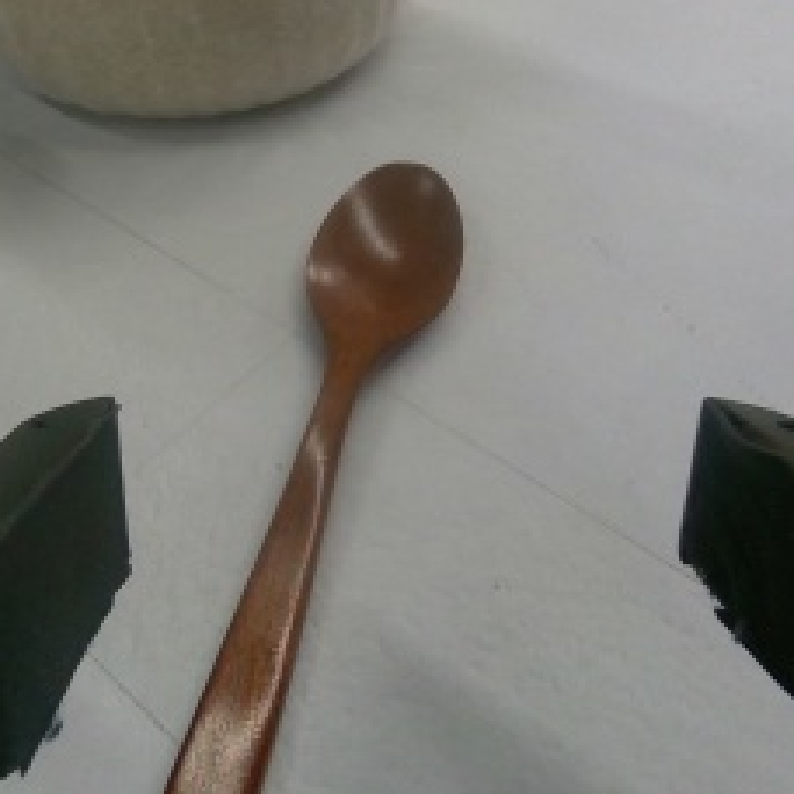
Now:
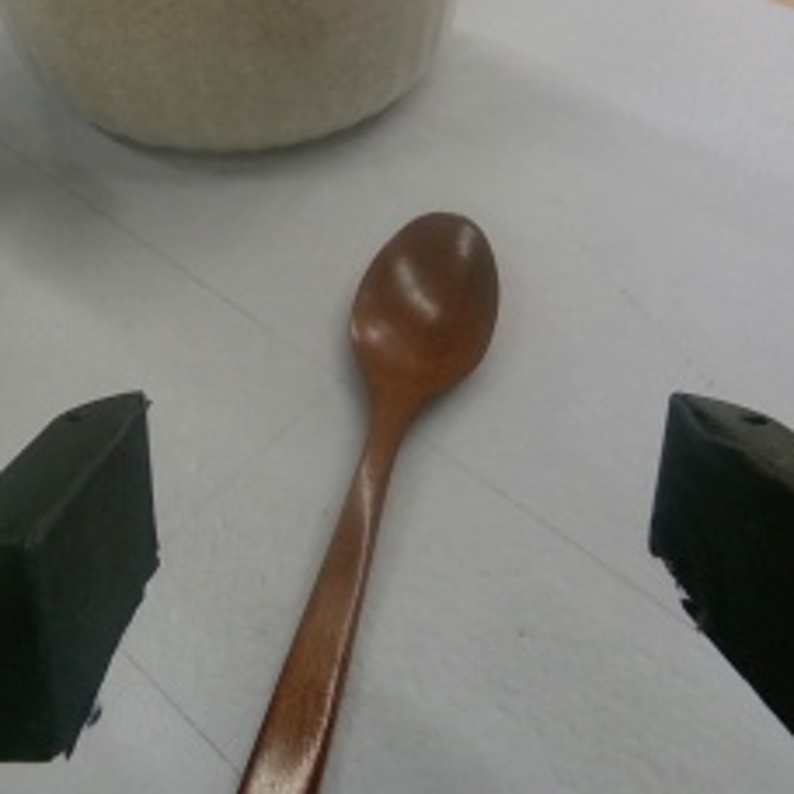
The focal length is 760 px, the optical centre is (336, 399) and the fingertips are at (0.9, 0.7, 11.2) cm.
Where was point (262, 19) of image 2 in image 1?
out of view
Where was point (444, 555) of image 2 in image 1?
[409, 506]
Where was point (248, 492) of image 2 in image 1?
[195, 450]
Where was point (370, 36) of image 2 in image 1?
out of view
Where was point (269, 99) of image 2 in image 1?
[219, 53]
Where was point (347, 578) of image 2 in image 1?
[301, 536]
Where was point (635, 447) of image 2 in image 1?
[614, 393]
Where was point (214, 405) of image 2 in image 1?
[161, 363]
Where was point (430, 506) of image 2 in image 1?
[392, 458]
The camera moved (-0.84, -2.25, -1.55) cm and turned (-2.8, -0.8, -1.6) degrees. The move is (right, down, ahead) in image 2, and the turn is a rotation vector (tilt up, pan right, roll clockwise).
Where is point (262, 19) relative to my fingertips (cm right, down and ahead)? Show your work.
Same point in image 1: out of view, so can't triangulate
Estimated depth ≈ 22.0 cm
Right of the camera = (x - centre x) * depth / focal length = (262 - 336) * 22.0 / 760 = -2.1 cm
Down from the camera = (y - centre y) * depth / focal length = (19 - 399) * 22.0 / 760 = -11.0 cm
Offset = (right, down, depth) - fingertips = (-2.1, -11.0, 22.0) - (0.9, 0.7, 11.2) = (-3.0, -11.7, 10.8) cm
If I closed now, would that point be between the fingertips? no
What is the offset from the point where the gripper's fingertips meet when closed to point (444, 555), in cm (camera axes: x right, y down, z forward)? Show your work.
Same point in image 1: (409, 506)
Lens distortion: small
Corrected for the turn = (409, 506) rotated by (2.8, 0.8, 1.6) degrees = (417, 471)
Disparity in y = 471 - 555 = -84 px
Pixels from centre = 471 - 399 = 72 px
Depth = (focal length * move down - pixels from centre * move ahead) / disparity = (760 * (-2.25) - 72 * (-1.55)) / (-84) = (-1710 - (-111.6)) / (-84) = -1598.4 / (-84) = 19.0 cm
Right of the camera = (x - centre x) * depth / focal length = (444 - 336) * 19.0 / 760 = 2.7 cm
Down from the camera = (y - centre y) * depth / focal length = (555 - 399) * 19.0 / 760 = 3.9 cm
Offset = (right, down, depth) - fingertips = (2.7, 3.9, 19.0) - (0.9, 0.7, 11.2) = (1.8, 3.2, 7.8) cm
If I closed now, would that point be between the fingertips? no
